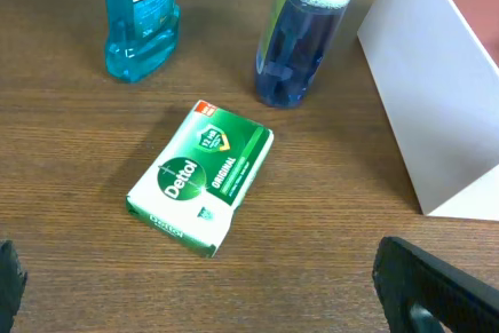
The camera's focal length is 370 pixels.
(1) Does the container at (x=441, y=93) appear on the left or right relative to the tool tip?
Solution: right
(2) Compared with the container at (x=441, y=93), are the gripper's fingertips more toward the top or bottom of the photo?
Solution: bottom
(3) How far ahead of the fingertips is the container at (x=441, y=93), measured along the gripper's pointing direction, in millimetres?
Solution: 149
